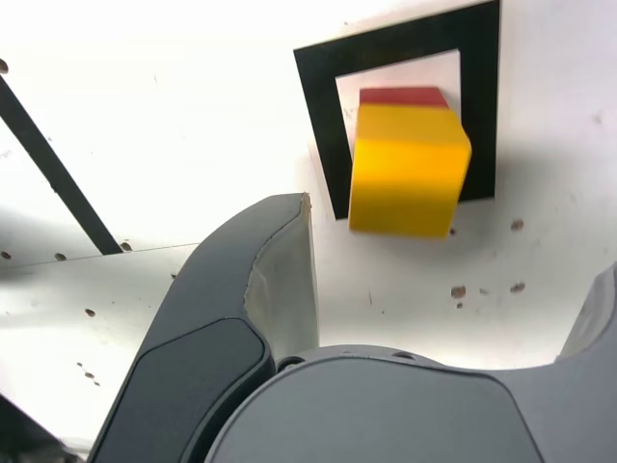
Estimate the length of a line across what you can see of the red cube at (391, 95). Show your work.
Real span ≈ 4.2 cm
Edge pixels: (359, 94), (444, 97)
Span in the image = √((444 − 359)² + (97 − 94)²) = 85 px
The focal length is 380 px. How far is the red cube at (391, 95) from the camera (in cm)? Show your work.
Distance from the camera = focal length × real span / span in the image = 380 × 4.2 / 85 = 18.8 cm
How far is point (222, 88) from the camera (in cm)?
20.6
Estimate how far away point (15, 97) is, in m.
0.225
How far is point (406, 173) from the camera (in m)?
0.132
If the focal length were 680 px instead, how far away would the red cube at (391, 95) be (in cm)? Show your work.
Distance from the camera = focal length × real span / span in the image = 680 × 4.2 / 85 = 33.6 cm
